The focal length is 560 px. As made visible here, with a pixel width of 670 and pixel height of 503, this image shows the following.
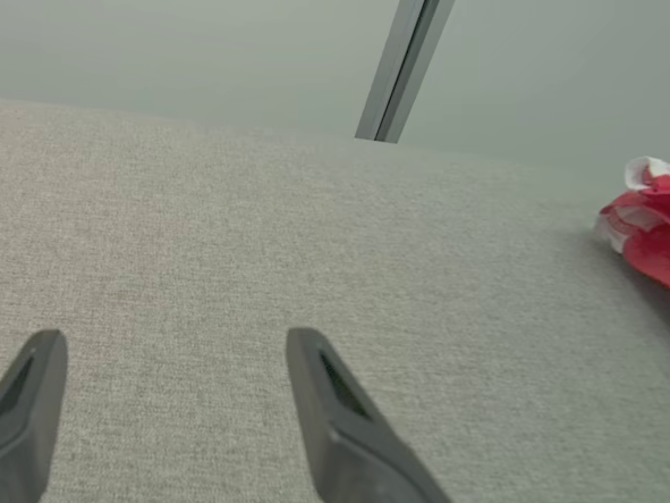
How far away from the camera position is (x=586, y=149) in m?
0.917

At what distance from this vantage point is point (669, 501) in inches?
8.77

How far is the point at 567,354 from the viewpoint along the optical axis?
27.4cm

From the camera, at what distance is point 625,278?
35.2 centimetres

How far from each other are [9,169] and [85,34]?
437mm

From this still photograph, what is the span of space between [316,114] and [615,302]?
52.7 centimetres

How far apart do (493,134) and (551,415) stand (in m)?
0.688

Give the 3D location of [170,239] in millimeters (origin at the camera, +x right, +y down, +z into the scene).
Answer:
(-79, -7, 265)

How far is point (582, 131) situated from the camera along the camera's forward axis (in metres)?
0.898

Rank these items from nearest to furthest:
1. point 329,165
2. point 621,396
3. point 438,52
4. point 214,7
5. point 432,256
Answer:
point 621,396
point 432,256
point 329,165
point 214,7
point 438,52

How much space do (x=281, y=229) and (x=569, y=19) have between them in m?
0.655

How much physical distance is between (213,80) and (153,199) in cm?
46.8

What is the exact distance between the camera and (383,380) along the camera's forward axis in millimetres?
226

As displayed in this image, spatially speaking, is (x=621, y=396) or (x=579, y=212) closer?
(x=621, y=396)

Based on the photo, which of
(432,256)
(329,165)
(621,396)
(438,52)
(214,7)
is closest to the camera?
(621,396)

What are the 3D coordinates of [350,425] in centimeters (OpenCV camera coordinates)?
(0.2, 2.5, 8.0)

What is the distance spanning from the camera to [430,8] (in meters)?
0.759

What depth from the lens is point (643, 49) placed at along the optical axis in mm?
846

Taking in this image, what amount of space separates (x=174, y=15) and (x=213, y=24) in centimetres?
4.9

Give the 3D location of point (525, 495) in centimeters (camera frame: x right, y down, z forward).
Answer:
(6.4, 8.4, 20.3)

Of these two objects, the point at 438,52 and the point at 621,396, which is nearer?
the point at 621,396

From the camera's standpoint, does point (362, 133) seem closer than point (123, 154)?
No

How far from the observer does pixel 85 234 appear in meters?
0.249
